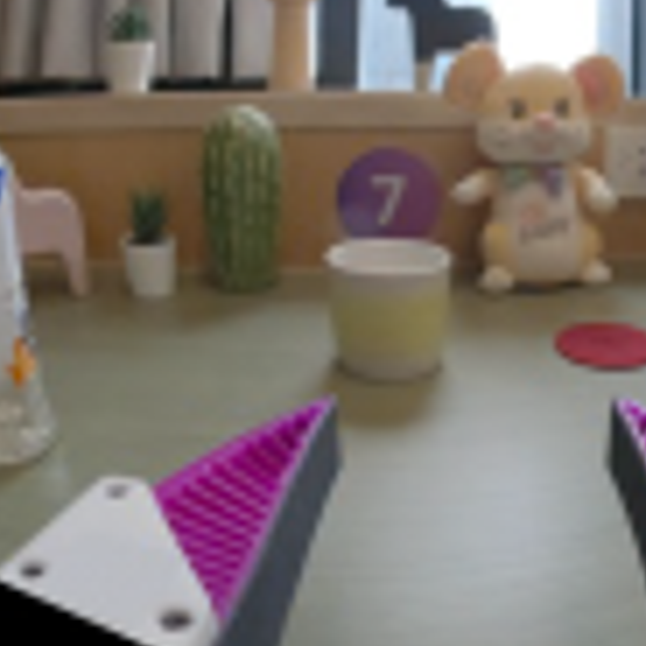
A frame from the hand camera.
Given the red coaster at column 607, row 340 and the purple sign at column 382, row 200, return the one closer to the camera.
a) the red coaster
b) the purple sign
a
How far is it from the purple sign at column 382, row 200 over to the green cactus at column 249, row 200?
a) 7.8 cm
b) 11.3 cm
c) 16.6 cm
c
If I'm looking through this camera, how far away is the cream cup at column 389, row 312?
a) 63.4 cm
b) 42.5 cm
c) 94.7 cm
b
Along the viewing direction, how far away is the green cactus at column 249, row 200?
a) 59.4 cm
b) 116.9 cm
a
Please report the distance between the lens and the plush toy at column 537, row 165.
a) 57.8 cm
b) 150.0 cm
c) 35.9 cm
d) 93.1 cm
a
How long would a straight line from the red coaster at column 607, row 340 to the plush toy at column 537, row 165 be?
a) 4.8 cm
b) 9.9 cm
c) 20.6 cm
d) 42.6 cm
c
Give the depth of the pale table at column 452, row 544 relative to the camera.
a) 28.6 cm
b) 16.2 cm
a
